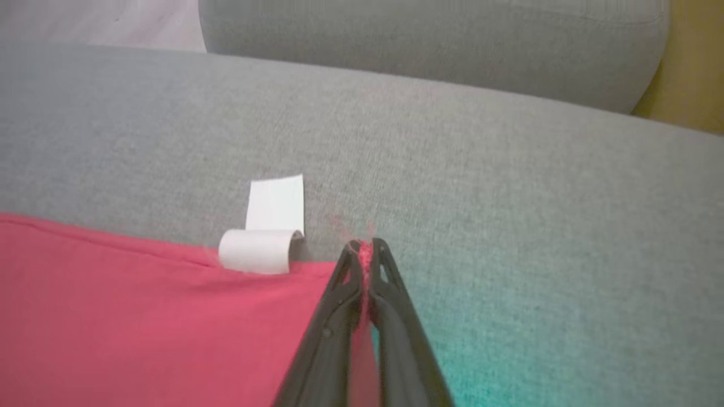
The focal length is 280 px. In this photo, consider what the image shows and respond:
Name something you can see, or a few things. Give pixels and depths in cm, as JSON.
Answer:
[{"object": "white care label", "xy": [266, 232], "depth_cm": 11.0}]

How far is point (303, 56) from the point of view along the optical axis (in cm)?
32.6

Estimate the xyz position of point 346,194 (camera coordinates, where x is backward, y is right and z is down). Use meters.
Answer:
(-0.130, -0.007, -0.015)

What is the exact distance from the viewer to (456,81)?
307mm

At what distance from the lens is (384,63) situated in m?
0.312

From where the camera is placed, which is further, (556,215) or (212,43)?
(212,43)

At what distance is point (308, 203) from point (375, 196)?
31 millimetres

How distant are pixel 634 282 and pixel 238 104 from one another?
8.44 inches

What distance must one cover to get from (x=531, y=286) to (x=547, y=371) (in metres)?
0.030

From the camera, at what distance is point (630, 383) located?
9.3cm

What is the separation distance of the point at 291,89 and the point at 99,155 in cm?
11.3

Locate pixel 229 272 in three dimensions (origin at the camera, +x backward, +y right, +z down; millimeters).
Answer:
(-110, -52, 18)

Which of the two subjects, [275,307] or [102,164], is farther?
[102,164]

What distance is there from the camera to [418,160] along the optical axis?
14.0 centimetres

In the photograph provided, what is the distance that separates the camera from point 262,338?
0.097 metres

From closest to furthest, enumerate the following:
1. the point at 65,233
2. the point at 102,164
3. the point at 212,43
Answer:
the point at 65,233 < the point at 102,164 < the point at 212,43

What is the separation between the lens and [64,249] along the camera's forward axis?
11.6cm

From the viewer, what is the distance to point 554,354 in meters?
0.098
